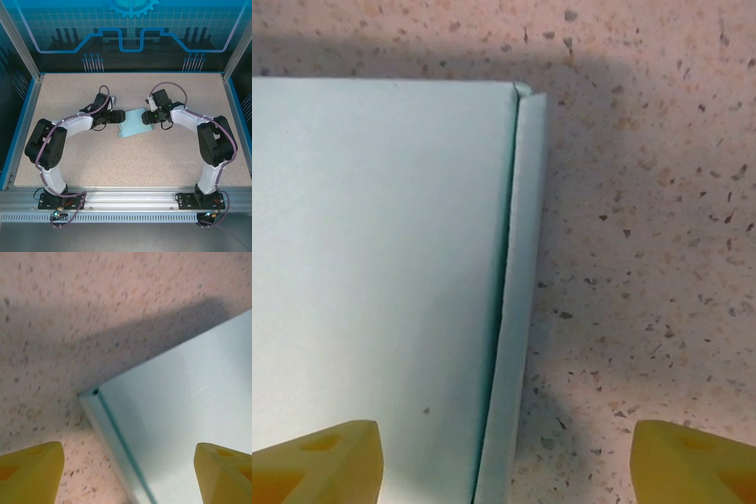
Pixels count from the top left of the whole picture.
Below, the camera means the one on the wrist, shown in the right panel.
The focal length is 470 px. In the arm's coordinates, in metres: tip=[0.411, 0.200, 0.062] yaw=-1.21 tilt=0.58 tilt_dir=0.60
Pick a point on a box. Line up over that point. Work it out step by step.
Box: at (305, 252)
Going straight down, the gripper lands at: (508, 438)
Error right in the picture ~ -0.048 m
Error up in the picture ~ 0.040 m
Picture right, in the arm's axes = (cos(yaw), sin(yaw)) = (cos(-1.21), sin(-1.21)) = (0.353, -0.936)
Picture up, in the arm's axes = (-sin(yaw), cos(yaw)) = (0.936, 0.353)
Move = error right * picture right + error up * picture up = -0.048 * (0.353, -0.936) + 0.040 * (0.936, 0.353) = (0.020, 0.059) m
New position = tip + move = (0.411, 0.200) + (0.020, 0.059) = (0.431, 0.259) m
Distance to move = sqrt(0.020**2 + 0.059**2) = 0.062 m
Lined up before moving (within 0.02 m)? 0.062 >= 0.02, so no
